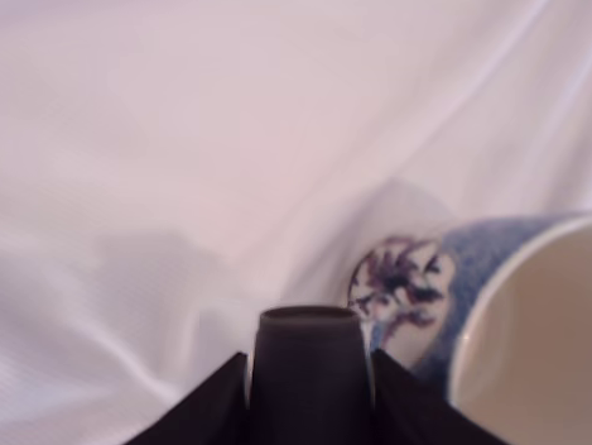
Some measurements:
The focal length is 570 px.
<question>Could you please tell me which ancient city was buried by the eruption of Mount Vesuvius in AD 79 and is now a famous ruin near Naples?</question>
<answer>Pompeii was buried by the eruption of Mount Vesuvius in AD 79.</answer>
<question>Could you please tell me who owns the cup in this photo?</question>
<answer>I can't tell from the photo who owns the cup.</answer>
<question>Distance of the spot at (306, 429) relative to the cup at (558, 339)?</question>
<answer>14 cm.</answer>
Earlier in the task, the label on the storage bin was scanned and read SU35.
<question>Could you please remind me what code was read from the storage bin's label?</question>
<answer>The storage bin's label read SU35.</answer>
<question>Estimate how far from the lens the spot at (306, 429) is.</question>
<answer>10 cm.</answer>
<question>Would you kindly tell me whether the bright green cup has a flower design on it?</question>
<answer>The cup is blue and white, not green, and it has a flower-like design.</answer>
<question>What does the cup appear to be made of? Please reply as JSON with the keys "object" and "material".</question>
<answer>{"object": "cup", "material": "ceramic"}</answer>
